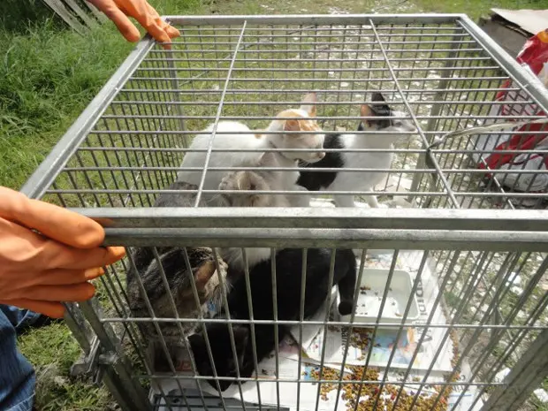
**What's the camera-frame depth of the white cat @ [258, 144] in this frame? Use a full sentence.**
Looking through the camera, the white cat @ [258, 144] is about 98.5 centimetres away.

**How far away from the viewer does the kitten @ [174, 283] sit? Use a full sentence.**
Looking through the camera, the kitten @ [174, 283] is about 74.4 centimetres away.

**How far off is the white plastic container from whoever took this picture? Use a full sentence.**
From the lens, the white plastic container is about 100.9 centimetres away.

